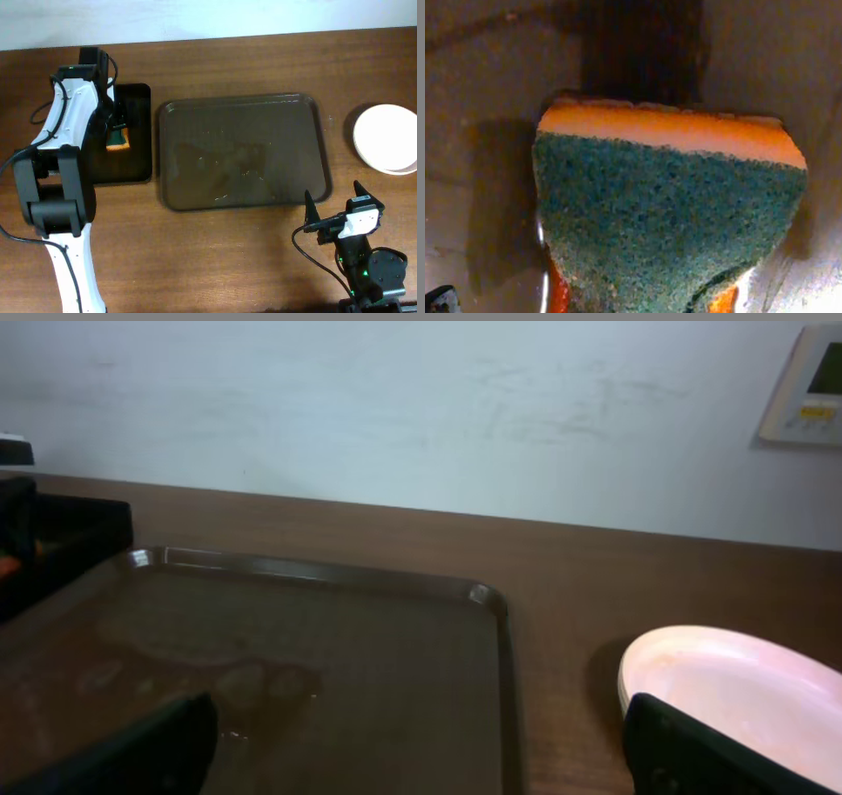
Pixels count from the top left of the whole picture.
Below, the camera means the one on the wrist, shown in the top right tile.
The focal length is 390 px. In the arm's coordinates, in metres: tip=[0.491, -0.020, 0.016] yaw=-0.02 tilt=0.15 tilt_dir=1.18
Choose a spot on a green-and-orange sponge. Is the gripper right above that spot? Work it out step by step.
Green-and-orange sponge: at (669, 226)
Going straight down, the gripper lands at: (654, 305)
Offset right in the image ≈ 0.002 m
Offset up in the image ≈ 0.025 m
Image right, in the arm's axes = (cos(yaw), sin(yaw)) = (cos(-0.02), sin(-0.02)) = (1.000, -0.020)
Image up, in the arm's axes = (-sin(yaw), cos(yaw)) = (0.020, 1.000)
Move = offset right × image right + offset up × image up = 0.002 × (1.000, -0.020) + 0.025 × (0.020, 1.000) = (0.003, 0.025) m
New position = tip + move = (0.491, -0.020) + (0.003, 0.025) = (0.494, 0.005) m
Distance to move = √(0.003² + 0.025²) = 0.025 m
Lined up (within 0.02 m)? 0.025 ≥ 0.02, so no
